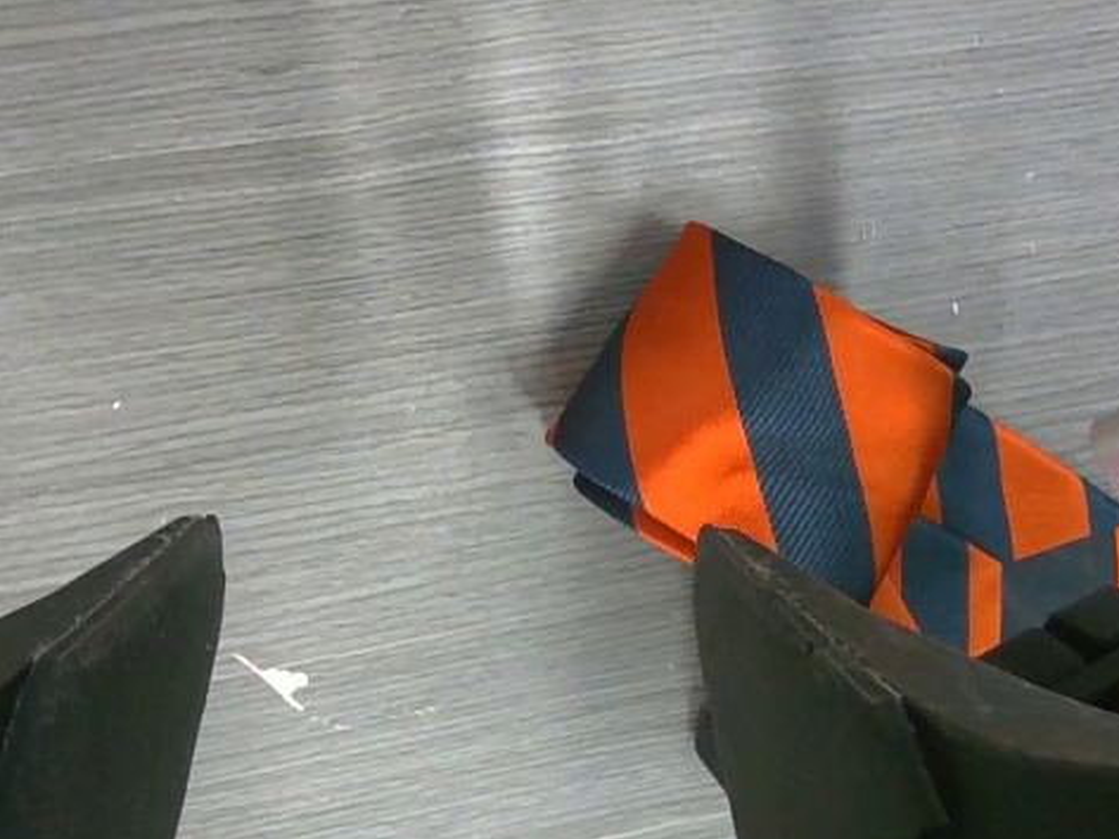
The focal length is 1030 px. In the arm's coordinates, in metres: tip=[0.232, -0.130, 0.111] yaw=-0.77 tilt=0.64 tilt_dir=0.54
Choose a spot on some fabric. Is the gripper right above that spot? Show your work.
Fabric: pixel (769, 420)
Where the gripper would land: (383, 386)
Error right in the image ≈ 0.071 m
Error up in the image ≈ 0.003 m
Image right, in the arm's axes = (cos(yaw), sin(yaw)) = (cos(-0.77), sin(-0.77)) = (0.718, -0.696)
Image up, in the arm's axes = (-sin(yaw), cos(yaw)) = (0.696, 0.718)
Move = error right · image right + error up · image up = 0.071 · (0.718, -0.696) + 0.003 · (0.696, 0.718) = (0.053, -0.047) m
Goal = tip + move = (0.232, -0.130) + (0.053, -0.047) = (0.285, -0.177) m
Length of the move = √(0.053² + (-0.047)²) = 0.071 m
Lined up (within 0.02 m)? 0.071 ≥ 0.02, so no
